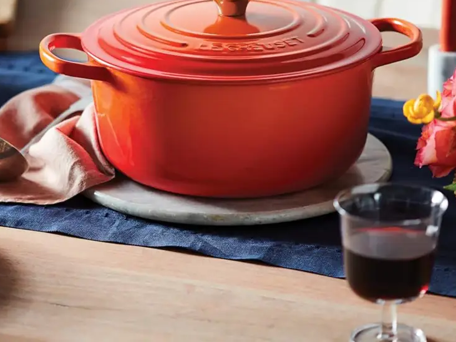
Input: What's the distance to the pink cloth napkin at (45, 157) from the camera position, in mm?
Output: 1327 mm
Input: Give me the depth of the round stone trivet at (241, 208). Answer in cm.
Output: 122.0 cm
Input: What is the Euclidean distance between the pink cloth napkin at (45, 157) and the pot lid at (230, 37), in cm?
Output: 23.0 cm
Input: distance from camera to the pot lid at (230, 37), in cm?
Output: 121.4 cm
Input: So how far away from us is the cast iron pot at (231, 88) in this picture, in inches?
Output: 46.1 in
